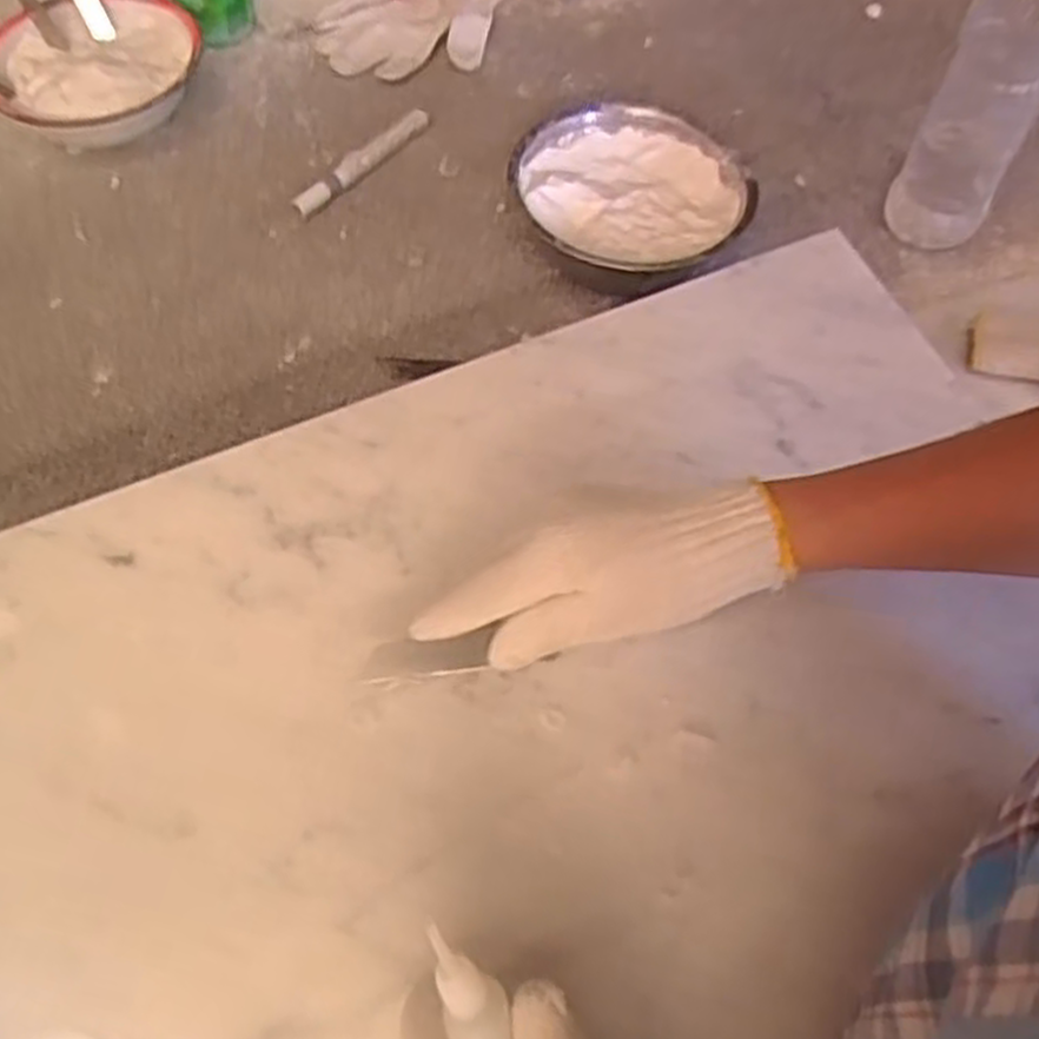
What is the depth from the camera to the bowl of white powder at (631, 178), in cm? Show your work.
Opposite edges: (513, 189), (752, 189)
Physical size parallel to the image plane ≈ 16.8 cm
Size in the image = 752 - 513 = 239 px
Focal length ≈ 910 px
Depth = focal length · physical size / size in the image = 910 · 16.8 / 239 = 64.0 cm
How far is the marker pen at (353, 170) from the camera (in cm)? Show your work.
Opposite edges: (296, 213), (426, 111)
Physical size parallel to the image plane ≈ 12.6 cm
Size in the image = √((426 - 296)² + (213 - 111)²) = 165 px
Depth = focal length · physical size / size in the image = 910 · 12.6 / 165 = 69.5 cm
